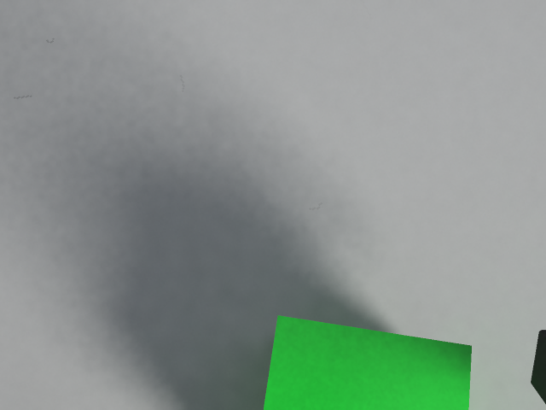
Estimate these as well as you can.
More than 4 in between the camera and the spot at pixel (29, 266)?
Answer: yes
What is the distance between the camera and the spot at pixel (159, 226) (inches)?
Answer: 5.2 in or so.
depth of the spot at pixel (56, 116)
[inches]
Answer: I'd estimate 5.6 in.
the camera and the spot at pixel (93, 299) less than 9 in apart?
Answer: yes
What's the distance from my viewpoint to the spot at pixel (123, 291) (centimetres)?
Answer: Somewhere near 12.8 cm.
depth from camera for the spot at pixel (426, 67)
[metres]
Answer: Estimated at 0.145 m.
